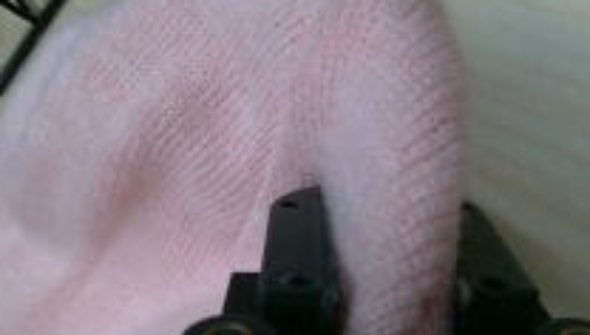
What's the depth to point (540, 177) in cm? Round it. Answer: Close to 13 cm.
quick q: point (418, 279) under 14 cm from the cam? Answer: yes
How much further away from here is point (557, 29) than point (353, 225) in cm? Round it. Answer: Point (557, 29) sits 5 cm further back.
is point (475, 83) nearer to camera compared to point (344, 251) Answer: no
